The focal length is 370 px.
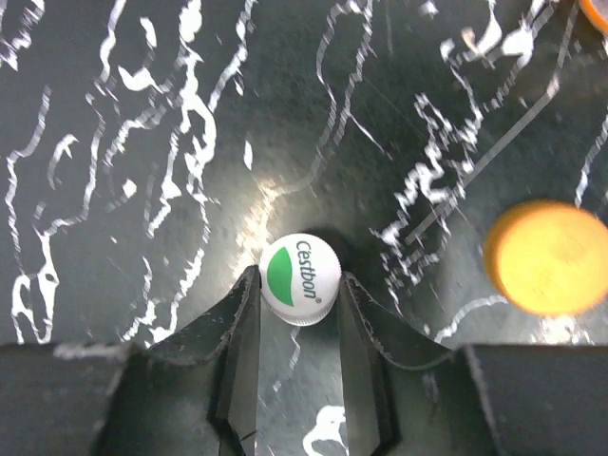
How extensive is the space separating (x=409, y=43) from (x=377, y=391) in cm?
12.3

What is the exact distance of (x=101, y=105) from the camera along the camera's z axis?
16.8 cm

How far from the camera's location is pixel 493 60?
0.435 feet

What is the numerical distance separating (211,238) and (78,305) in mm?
81

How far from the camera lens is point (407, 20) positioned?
137 millimetres

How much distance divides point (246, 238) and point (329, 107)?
0.210 ft

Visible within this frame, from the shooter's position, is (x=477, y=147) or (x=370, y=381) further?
(x=477, y=147)

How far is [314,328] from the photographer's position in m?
0.158

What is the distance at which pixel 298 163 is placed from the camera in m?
0.152

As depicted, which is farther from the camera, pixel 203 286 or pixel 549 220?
pixel 203 286

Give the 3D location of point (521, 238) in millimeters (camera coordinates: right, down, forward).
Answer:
(73, 2, 127)

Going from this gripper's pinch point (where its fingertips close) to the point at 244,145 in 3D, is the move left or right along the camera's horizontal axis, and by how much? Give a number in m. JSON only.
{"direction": "left", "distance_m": 0.025}

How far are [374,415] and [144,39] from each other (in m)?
0.170

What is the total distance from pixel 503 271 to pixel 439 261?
23 mm

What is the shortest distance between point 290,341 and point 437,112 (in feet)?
0.362

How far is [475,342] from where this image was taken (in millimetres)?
145

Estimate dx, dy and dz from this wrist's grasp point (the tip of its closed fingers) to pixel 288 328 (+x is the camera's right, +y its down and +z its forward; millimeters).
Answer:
(-7, 22, 12)

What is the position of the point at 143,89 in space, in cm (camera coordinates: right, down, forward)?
(-7.2, -6.3, 16.2)

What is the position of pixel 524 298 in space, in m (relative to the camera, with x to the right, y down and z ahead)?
(0.076, 0.023, 0.129)

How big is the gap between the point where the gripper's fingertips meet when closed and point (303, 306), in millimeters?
18

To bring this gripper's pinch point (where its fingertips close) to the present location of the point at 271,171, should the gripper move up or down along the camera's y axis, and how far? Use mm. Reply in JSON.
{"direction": "up", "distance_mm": 44}

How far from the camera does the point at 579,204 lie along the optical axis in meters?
0.132

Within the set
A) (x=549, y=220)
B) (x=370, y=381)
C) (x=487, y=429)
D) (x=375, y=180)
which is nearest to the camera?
(x=487, y=429)

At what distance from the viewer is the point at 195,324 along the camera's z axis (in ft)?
0.303

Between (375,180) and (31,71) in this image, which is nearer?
(375,180)

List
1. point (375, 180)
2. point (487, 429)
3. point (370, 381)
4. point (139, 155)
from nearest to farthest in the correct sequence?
point (487, 429) < point (370, 381) < point (375, 180) < point (139, 155)

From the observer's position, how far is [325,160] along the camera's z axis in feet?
0.490
